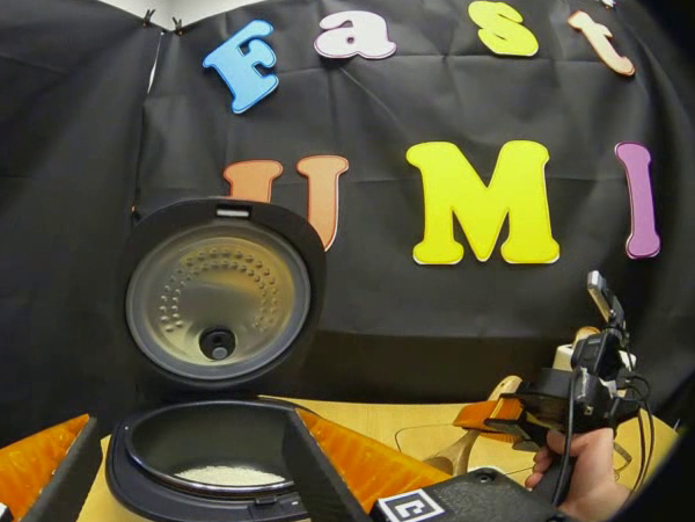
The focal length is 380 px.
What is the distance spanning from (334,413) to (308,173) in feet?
1.932

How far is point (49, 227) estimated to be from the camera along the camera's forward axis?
647 mm

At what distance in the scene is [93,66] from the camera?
2.369 feet

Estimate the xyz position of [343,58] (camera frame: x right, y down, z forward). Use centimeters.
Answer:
(4.3, -57.7, 82.7)

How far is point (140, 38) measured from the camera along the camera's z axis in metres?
0.873

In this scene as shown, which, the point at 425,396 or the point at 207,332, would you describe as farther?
the point at 425,396

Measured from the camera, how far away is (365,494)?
0.086 meters

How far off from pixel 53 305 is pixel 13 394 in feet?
0.937

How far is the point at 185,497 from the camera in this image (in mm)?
181

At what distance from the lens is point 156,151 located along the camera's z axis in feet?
2.887

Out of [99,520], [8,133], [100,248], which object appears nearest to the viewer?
[99,520]

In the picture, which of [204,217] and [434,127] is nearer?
[204,217]

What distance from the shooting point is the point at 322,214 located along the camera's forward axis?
2.660ft

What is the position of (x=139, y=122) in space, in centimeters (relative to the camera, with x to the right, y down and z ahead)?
(-58.0, -48.6, 89.5)

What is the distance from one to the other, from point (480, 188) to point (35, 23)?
1.196 m

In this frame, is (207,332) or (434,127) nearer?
(207,332)

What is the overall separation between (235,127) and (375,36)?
1.586 ft

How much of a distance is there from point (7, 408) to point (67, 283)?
1.334 feet

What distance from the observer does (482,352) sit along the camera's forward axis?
728 mm

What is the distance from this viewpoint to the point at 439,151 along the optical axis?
75.6cm

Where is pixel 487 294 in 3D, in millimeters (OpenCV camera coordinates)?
(296, 72, 724)

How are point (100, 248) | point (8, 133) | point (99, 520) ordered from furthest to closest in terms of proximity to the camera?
point (100, 248), point (8, 133), point (99, 520)

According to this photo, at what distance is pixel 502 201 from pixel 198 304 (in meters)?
0.639
